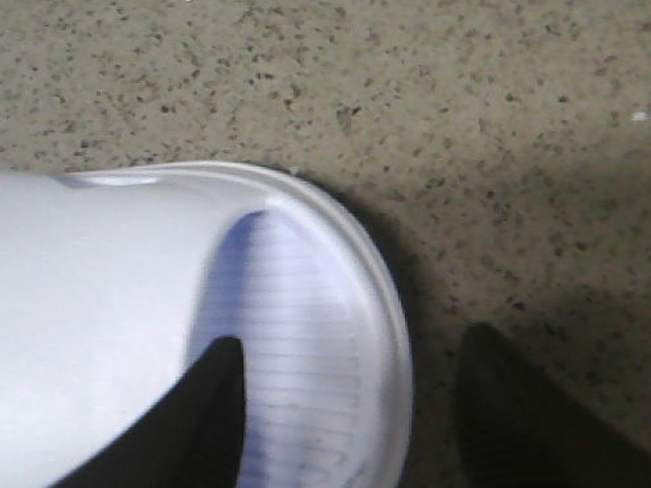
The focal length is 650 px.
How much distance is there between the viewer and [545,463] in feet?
0.240

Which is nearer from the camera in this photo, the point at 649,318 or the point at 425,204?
the point at 649,318

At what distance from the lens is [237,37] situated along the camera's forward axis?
0.215 metres

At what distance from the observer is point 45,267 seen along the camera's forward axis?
0.160 meters

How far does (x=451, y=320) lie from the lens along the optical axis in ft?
0.567

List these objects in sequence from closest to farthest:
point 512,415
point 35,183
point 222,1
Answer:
point 512,415 → point 35,183 → point 222,1

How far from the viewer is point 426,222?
180mm

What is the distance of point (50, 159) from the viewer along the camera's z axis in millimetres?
230

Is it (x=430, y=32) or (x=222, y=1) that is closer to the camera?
(x=430, y=32)

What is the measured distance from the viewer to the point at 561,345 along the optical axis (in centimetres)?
16.2

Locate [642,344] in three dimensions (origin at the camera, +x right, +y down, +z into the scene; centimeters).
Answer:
(7.6, 2.4, 15.6)

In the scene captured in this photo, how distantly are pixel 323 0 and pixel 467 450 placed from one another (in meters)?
0.150

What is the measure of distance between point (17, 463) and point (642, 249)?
0.155 meters

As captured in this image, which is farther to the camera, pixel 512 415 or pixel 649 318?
pixel 649 318

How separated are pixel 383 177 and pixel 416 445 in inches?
2.88

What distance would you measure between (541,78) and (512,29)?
0.018 metres

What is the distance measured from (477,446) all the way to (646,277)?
0.264ft

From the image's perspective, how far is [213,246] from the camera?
0.526 feet

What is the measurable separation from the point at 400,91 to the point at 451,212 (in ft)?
0.134

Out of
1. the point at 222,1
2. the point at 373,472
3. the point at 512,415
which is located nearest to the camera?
the point at 512,415

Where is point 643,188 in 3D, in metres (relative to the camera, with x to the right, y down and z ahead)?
(0.081, -0.014, 0.162)

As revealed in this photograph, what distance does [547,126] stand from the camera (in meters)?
0.174

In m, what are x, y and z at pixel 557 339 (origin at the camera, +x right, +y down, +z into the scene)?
(0.058, 0.024, 0.163)
